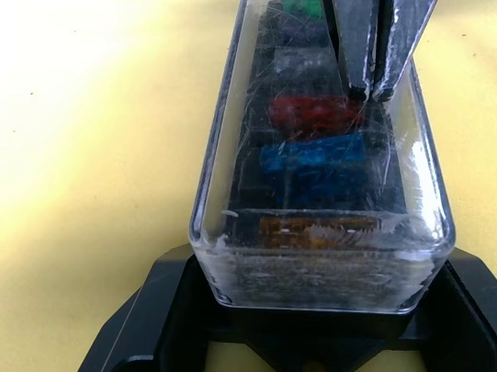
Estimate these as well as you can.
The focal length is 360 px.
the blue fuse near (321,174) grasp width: 17 millimeters
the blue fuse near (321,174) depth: 63 millimeters
